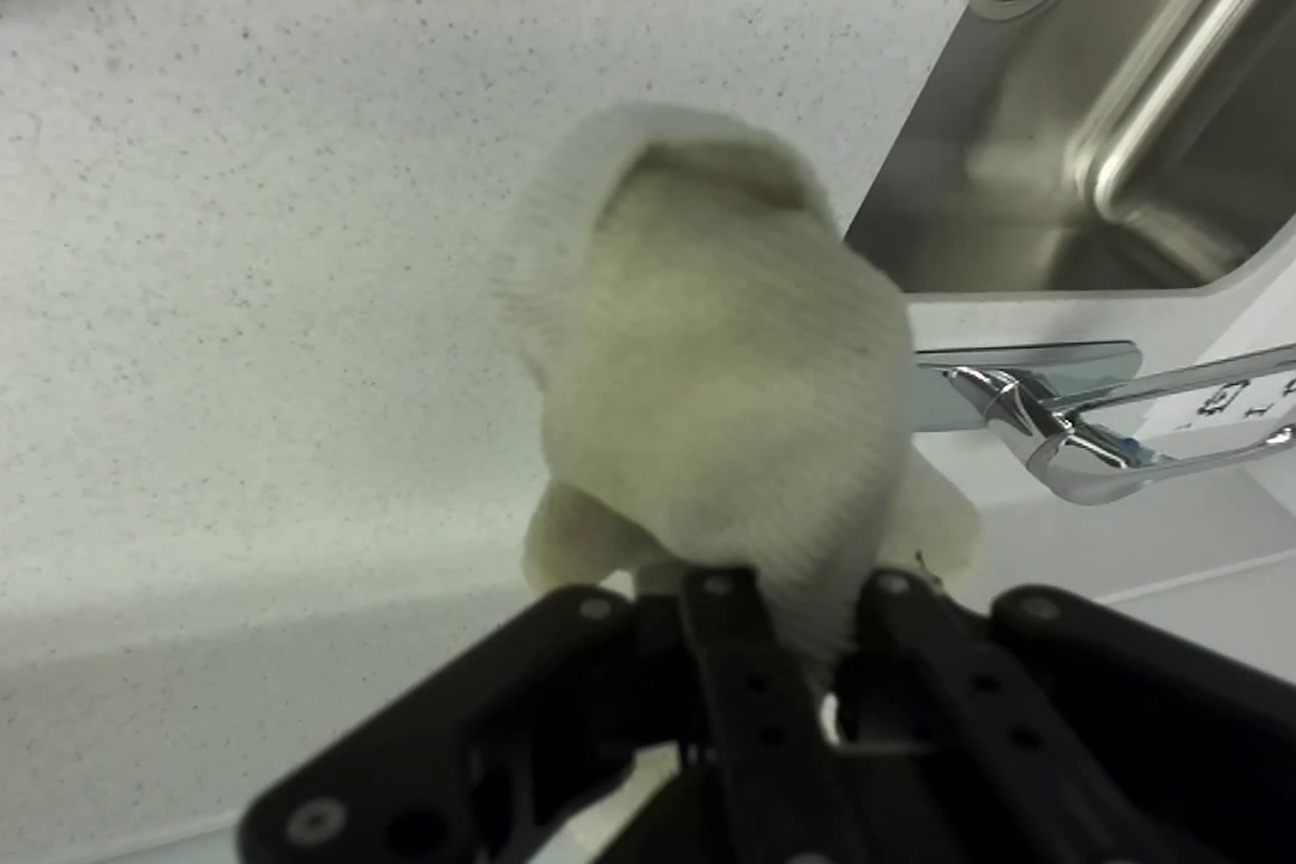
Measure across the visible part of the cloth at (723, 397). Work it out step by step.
Physical size ≈ 6.4 cm
Edges: (544, 458), (911, 335)
Apparent size = √((911 − 544)² + (458 − 335)²) = 387 px
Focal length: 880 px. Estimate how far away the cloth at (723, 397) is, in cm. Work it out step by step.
Distance from the camera = focal length × physical size ÷ apparent size = 880 × 6.4 ÷ 387 = 14.6 cm
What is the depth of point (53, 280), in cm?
29.2
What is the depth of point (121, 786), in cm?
40.1
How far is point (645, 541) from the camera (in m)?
0.158
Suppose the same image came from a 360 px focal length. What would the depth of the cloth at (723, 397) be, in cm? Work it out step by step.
Distance from the camera = focal length × physical size ÷ apparent size = 360 × 6.4 ÷ 387 = 6.0 cm
